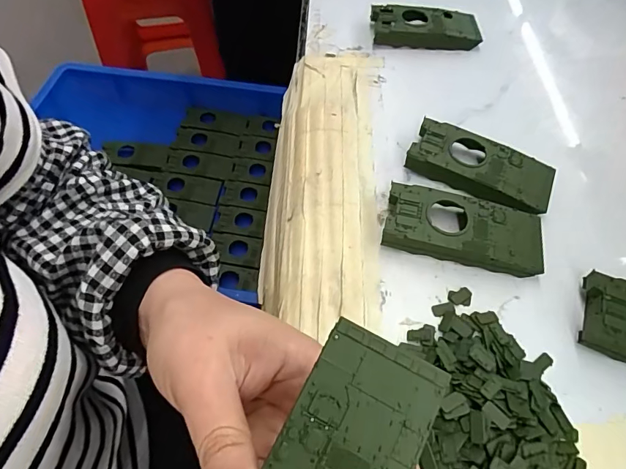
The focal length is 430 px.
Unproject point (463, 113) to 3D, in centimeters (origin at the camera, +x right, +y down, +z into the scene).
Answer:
(13.2, -10.6, 36.8)

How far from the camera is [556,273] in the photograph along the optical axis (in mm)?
278

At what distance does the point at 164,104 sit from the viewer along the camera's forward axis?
74.7 centimetres

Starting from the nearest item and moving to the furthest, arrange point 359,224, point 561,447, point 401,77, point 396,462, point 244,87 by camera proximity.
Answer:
point 396,462 < point 561,447 < point 359,224 < point 401,77 < point 244,87

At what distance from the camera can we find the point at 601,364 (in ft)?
0.82

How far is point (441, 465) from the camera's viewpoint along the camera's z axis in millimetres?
215

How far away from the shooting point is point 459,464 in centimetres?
21.7

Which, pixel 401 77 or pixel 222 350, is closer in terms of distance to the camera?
pixel 222 350

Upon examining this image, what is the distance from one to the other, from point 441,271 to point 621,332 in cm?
10.5

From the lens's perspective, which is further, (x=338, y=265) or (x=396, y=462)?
(x=338, y=265)

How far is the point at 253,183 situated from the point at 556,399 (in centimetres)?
50.9

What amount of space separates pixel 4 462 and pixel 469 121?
0.38 m

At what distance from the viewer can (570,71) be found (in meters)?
0.65

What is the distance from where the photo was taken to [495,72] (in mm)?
390

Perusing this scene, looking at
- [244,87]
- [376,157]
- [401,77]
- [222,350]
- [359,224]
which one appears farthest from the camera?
[244,87]

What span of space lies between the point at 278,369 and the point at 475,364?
0.392ft

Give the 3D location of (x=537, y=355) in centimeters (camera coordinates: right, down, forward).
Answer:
(13.3, 7.2, 25.4)

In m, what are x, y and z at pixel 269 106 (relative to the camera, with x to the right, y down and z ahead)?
(-0.072, -0.212, 0.705)

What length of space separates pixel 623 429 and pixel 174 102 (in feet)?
2.40

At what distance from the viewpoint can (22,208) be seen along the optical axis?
28.8 centimetres

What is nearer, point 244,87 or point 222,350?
point 222,350

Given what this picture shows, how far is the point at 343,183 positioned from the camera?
315mm

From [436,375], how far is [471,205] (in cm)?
16.6
